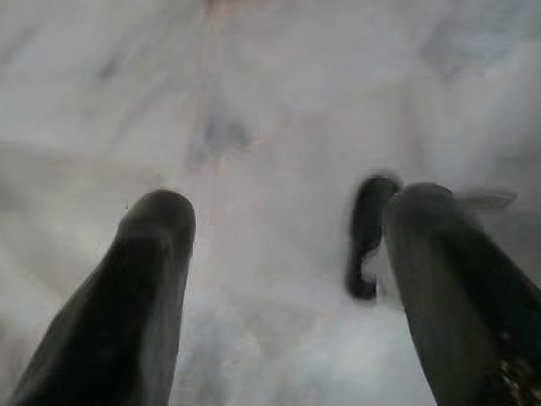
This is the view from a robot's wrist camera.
1. How far apart are point <260, 233> and point <249, 349> in real space, point to point? Report lengths in cm.
It's about 17.7 centimeters.
2. In this picture, how far from the camera is point <260, 233>? Report lengths in cm.
Looks like 61.5 centimeters.
3. What's the z-distance of point <279, 340> from the camera? Report lengths in cm.
About 62.0 centimeters from the camera.
4. Where along the depth axis is point <486, 74>, counting from the camera? Report lengths in cm.
Roughly 61.0 centimeters from the viewpoint.
5. Distance of point <158, 96> from the lens? Report lengths in cm.
Estimated at 62.6 centimeters.
6. Distance from point <158, 96> to point <330, 380>? Report lengths in cm.
That's roughly 50.4 centimeters.
